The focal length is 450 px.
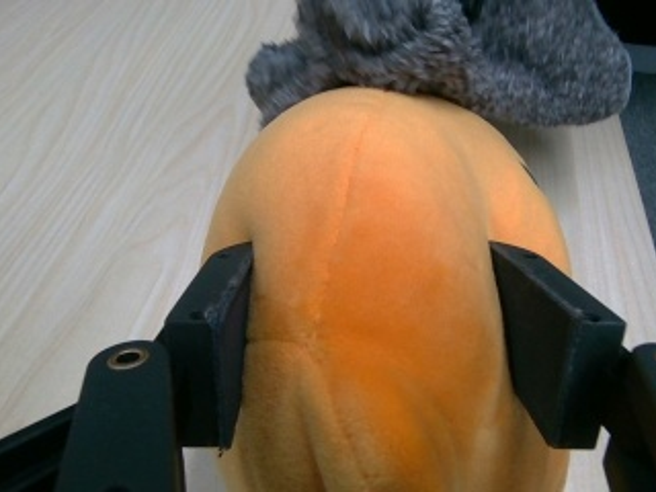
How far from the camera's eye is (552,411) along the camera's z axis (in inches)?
2.83

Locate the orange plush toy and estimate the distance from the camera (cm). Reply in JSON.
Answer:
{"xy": [380, 267], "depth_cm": 8.3}

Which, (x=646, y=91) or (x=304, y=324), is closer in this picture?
(x=304, y=324)

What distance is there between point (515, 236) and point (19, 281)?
0.23 meters

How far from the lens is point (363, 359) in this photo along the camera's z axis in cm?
8.0

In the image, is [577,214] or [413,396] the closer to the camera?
[413,396]

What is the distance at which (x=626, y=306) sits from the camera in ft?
0.61

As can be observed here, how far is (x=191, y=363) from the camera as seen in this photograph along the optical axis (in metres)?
0.07

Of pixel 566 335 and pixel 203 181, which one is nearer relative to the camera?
pixel 566 335

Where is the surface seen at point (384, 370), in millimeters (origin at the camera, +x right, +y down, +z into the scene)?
(10, 22, 80)

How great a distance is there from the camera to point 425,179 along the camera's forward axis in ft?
0.29

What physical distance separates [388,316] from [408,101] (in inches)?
2.28

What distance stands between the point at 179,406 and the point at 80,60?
0.37 meters

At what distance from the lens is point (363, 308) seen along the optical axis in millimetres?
82

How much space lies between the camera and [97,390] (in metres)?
0.06

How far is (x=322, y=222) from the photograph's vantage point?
87mm

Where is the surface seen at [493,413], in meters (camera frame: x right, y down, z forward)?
(0.031, 0.031, 0.082)

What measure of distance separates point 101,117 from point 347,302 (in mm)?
283
